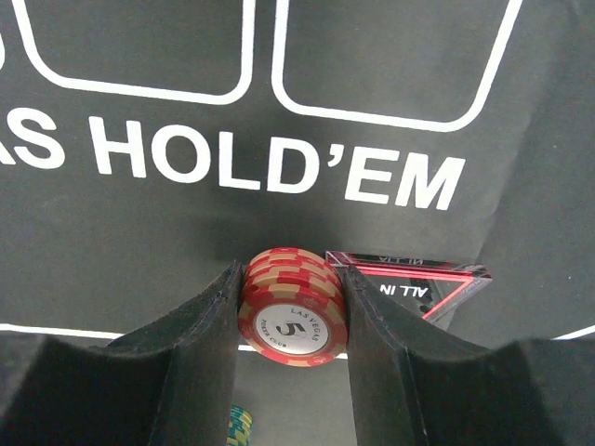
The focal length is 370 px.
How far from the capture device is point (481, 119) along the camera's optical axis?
12.6 cm

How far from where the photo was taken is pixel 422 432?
6.4cm

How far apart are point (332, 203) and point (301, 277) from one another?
0.120 feet

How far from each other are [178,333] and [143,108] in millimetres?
83

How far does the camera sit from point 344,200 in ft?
0.472

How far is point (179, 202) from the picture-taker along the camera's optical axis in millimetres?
145

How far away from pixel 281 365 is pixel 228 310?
10.2 centimetres

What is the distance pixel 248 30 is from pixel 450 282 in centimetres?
12.8

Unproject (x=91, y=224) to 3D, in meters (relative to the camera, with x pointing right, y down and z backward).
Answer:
(-0.086, -0.001, -0.150)

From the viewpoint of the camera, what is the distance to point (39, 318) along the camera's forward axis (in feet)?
0.594

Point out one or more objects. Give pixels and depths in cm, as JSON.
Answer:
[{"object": "marker", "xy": [409, 279], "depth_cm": 16.0}]

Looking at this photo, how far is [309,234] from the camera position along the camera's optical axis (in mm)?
153

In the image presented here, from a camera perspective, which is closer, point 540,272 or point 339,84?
point 339,84

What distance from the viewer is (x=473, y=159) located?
0.134 meters

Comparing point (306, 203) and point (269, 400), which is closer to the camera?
point (306, 203)

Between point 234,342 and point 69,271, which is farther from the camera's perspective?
point 69,271

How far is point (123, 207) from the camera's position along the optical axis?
0.146 meters

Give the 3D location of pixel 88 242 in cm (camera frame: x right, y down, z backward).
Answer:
(-9.0, 0.7, -15.6)
